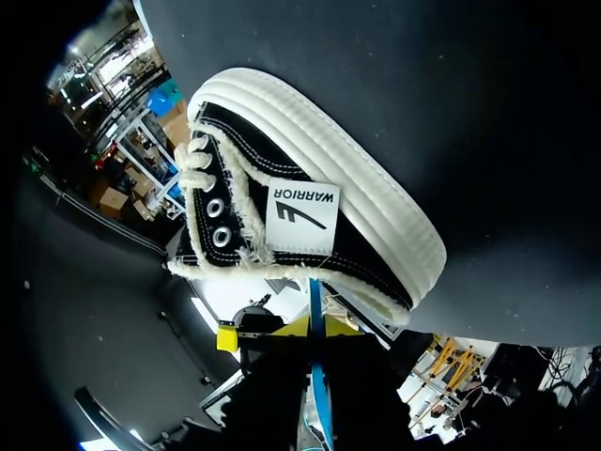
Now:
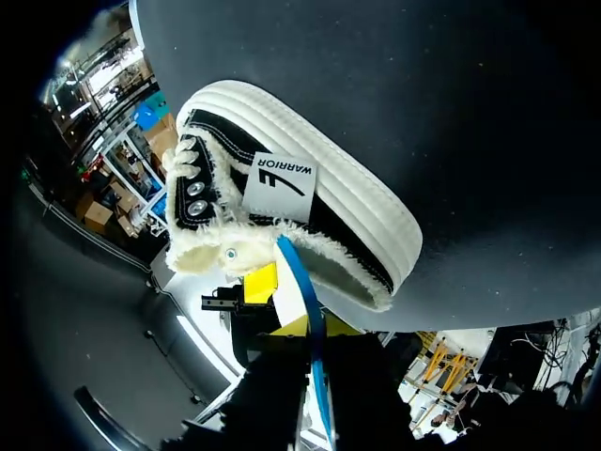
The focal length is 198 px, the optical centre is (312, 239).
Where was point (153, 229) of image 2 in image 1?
[169, 212]
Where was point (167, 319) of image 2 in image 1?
[182, 301]
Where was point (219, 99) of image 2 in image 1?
[232, 91]
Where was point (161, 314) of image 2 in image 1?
[175, 295]
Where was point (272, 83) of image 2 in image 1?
[291, 73]
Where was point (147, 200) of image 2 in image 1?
[164, 184]
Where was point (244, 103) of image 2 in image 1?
[260, 96]
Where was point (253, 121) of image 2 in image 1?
[270, 117]
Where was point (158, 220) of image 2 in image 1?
[174, 203]
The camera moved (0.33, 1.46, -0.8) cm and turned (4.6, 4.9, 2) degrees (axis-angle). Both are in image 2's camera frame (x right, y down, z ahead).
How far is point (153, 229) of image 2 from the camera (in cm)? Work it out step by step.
In image 1: (169, 212)
Lens distortion: too large to triangulate
Depth: about 240.8 cm
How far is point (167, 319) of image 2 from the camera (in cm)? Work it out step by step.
In image 1: (182, 301)
Lens distortion: too large to triangulate
Depth: about 251.8 cm
